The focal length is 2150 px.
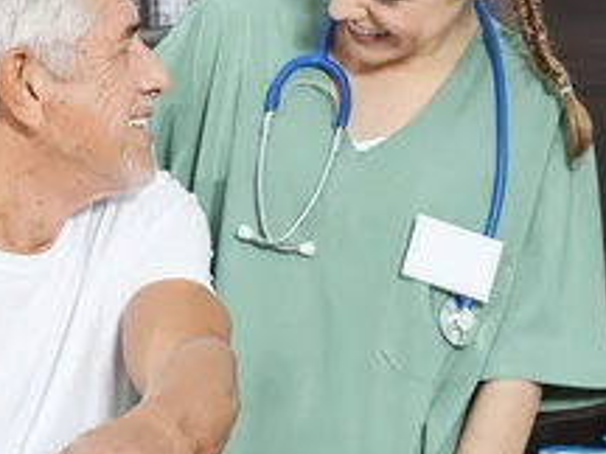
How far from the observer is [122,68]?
1.77 meters

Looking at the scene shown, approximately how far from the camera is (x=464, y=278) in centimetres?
206

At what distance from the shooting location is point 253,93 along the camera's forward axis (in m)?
2.12

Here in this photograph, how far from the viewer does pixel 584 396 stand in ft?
7.02

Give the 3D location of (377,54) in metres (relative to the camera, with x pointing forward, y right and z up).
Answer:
(2.09, 0.07, 0.17)

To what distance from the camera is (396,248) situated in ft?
6.83

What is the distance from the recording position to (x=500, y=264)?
82.0 inches

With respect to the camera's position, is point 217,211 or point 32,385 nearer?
point 32,385

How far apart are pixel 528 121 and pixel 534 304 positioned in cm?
18

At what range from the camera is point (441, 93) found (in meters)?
2.12

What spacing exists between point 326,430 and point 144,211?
12.5 inches

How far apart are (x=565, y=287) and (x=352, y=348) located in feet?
0.73

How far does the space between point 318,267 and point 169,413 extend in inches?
22.6

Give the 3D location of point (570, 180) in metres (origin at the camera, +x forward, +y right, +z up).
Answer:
(2.13, 0.26, 0.05)

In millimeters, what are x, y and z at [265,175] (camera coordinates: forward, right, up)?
(2097, -37, 51)

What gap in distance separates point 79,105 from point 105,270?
0.15 meters

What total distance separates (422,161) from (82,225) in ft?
1.34

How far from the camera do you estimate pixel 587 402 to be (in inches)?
84.6

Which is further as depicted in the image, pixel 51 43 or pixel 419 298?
pixel 419 298

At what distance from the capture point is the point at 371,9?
2.02 m

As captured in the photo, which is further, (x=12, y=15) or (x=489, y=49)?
(x=489, y=49)
